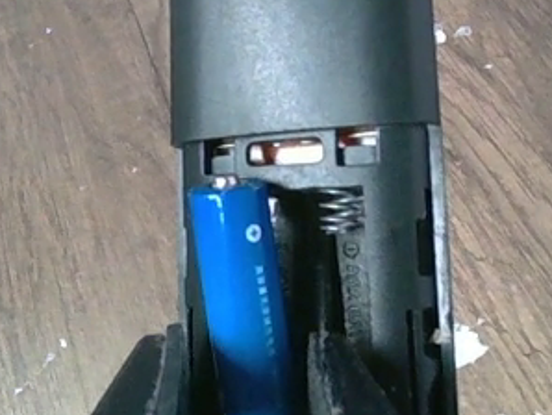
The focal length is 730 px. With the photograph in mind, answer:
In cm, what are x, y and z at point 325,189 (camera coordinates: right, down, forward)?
(0.6, -0.2, 9.5)

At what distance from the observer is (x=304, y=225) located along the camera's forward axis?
97 millimetres

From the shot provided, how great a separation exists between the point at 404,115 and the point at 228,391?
4.1cm

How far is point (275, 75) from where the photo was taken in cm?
9.7

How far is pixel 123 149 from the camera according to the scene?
38.6 centimetres

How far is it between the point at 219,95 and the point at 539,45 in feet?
1.039

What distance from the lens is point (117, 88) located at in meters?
0.401

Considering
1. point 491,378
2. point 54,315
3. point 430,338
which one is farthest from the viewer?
point 54,315

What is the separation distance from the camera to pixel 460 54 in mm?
376

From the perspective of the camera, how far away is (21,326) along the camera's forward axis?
35.9cm

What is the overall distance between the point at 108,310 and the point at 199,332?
0.269m

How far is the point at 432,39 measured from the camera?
96 millimetres

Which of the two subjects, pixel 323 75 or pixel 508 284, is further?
pixel 508 284

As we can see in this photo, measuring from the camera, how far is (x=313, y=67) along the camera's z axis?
0.312ft

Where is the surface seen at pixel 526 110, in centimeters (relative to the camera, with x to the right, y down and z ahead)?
(12.6, -4.9, 35.9)

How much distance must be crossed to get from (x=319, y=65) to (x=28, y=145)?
0.334m

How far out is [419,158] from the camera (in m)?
0.093

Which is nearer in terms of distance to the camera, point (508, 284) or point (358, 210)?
point (358, 210)

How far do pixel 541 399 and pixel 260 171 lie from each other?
0.849 feet

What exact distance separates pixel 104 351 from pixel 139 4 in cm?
20.1

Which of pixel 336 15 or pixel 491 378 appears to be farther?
pixel 491 378

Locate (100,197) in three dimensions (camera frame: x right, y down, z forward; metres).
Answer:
(-0.091, -0.006, 0.378)

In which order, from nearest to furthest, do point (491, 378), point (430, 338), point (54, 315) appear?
point (430, 338) → point (491, 378) → point (54, 315)
